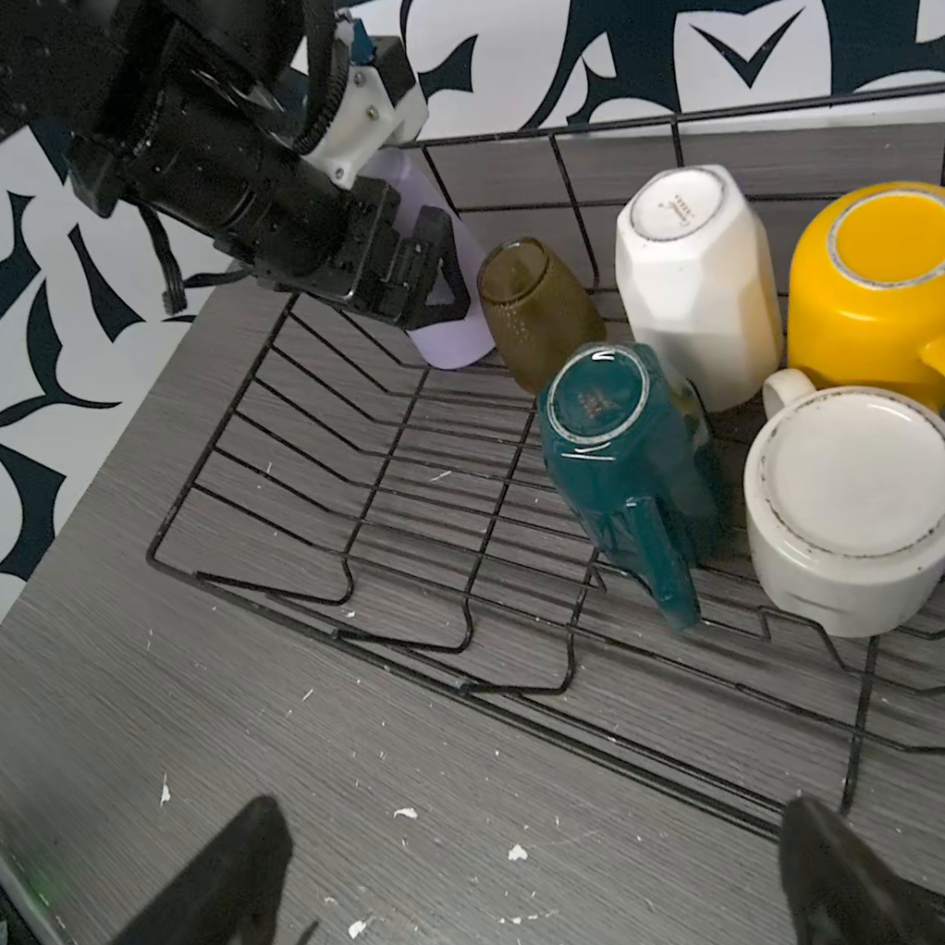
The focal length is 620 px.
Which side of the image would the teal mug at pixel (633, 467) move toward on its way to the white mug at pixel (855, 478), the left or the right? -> Right
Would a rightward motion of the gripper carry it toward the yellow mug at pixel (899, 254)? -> Yes
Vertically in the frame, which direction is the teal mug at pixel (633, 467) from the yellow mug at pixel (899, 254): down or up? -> Down
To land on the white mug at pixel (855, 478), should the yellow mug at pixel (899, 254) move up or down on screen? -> Down
